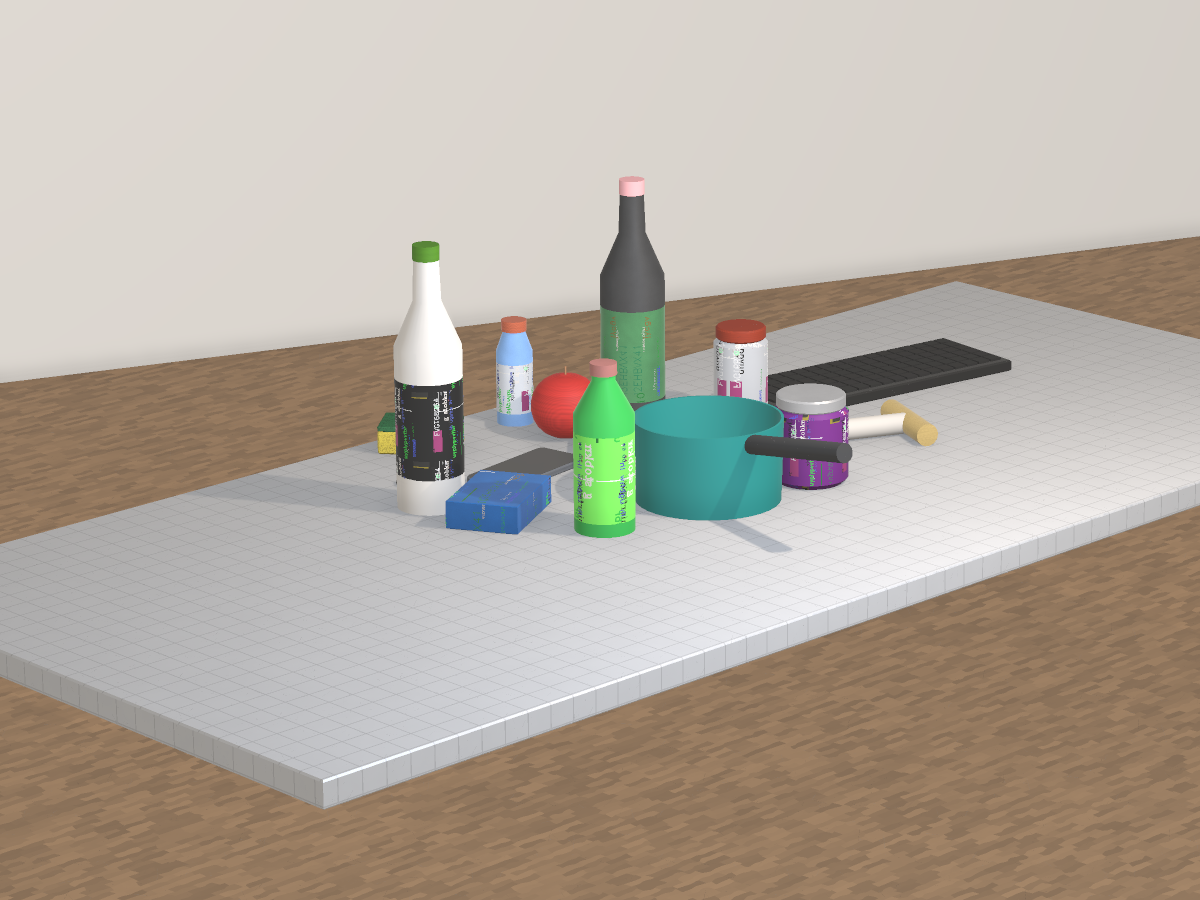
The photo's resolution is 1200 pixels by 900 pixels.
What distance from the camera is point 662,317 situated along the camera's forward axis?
4943mm

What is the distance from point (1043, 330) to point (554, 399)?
787 millimetres

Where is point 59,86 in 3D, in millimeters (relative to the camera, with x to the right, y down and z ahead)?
(-992, -667, 7726)

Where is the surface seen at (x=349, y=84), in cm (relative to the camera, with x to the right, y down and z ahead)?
(-47.3, -69.0, 795.3)

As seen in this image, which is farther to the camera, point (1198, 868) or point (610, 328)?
point (1198, 868)

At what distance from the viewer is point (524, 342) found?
4.981m

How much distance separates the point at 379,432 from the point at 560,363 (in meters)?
3.043

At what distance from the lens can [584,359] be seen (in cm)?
795.1

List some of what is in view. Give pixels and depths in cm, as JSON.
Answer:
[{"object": "jar", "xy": [741, 360], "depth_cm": 493.7}, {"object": "bottle", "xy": [514, 374], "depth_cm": 498.2}]

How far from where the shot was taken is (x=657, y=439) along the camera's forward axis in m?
4.644

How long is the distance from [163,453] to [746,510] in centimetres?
289.5

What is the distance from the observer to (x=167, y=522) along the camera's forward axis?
15.296 ft

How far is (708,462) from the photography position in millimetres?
4629

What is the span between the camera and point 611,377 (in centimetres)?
456.7

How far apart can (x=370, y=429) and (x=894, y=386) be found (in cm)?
254.2

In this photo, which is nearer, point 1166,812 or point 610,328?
point 610,328

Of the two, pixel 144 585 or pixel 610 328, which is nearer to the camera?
pixel 144 585

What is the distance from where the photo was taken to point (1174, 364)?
5.230m
